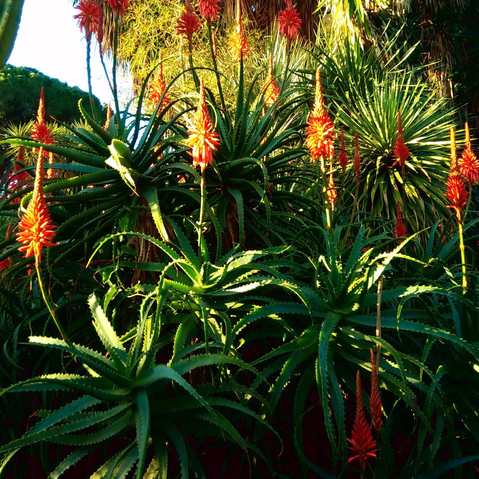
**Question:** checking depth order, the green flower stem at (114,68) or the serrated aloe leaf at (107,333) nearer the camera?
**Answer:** The serrated aloe leaf is nearer the lens.

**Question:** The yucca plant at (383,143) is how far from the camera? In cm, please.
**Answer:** Looks like 444.1 centimeters.

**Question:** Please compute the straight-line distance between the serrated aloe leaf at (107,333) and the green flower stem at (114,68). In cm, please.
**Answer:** Estimated: 82.9 centimeters.

